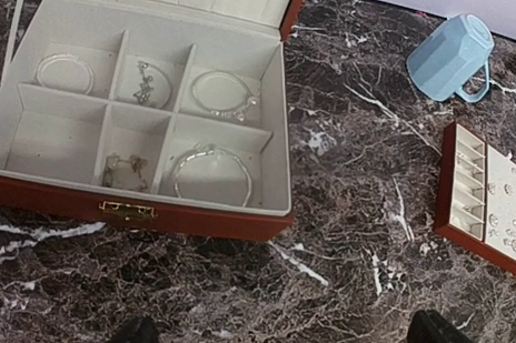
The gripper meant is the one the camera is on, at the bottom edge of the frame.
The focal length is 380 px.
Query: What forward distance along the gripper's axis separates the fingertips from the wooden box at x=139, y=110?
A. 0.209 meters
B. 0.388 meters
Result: A. 0.209 meters
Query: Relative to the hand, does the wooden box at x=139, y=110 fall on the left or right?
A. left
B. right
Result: A. left
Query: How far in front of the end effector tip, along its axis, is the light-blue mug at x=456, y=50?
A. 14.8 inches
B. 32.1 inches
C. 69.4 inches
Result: A. 14.8 inches
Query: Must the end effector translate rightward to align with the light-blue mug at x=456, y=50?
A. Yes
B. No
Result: A. Yes
